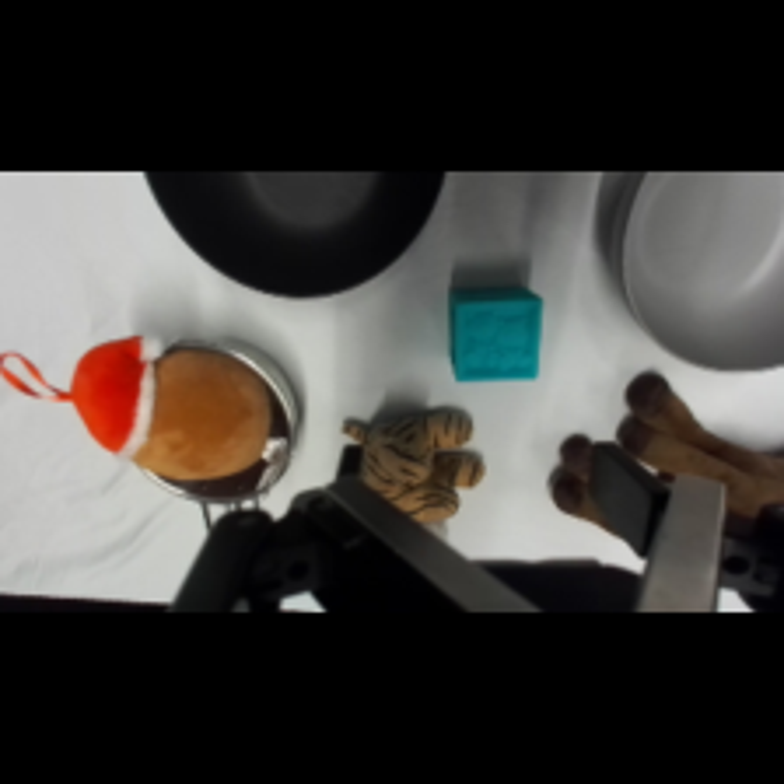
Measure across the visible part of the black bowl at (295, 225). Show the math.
Physical span ≈ 14.5 cm
Edge pixels: (180, 234), (418, 234)
Apparent span = 418 - 180 = 238 px
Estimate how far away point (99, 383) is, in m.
0.260
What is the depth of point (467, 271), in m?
0.316
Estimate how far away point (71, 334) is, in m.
0.344
